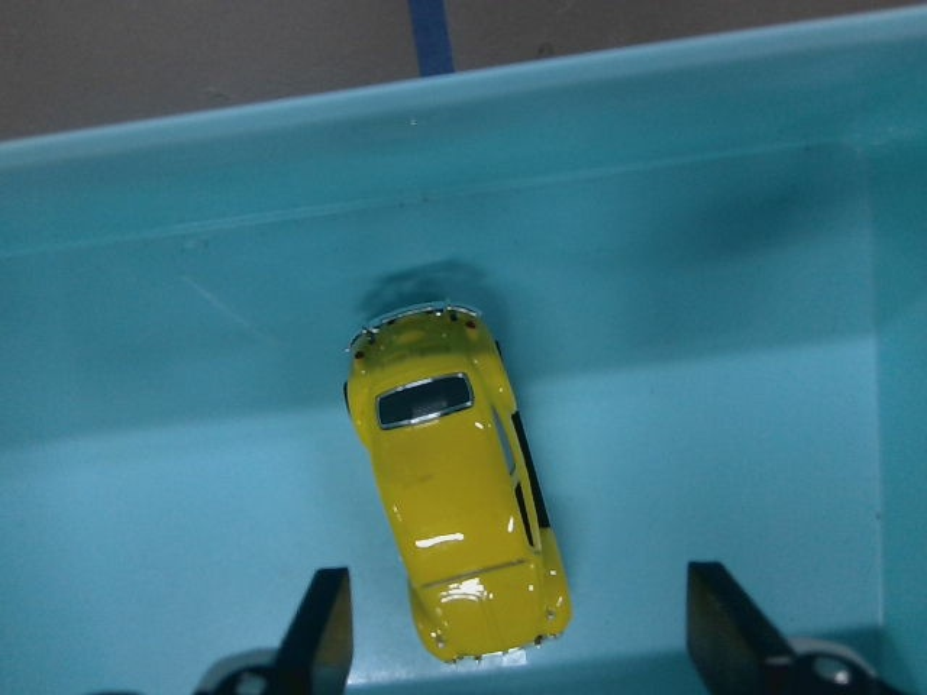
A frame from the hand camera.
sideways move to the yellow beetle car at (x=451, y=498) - left: 1.6 cm
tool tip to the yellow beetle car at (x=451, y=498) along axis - 2.1 cm
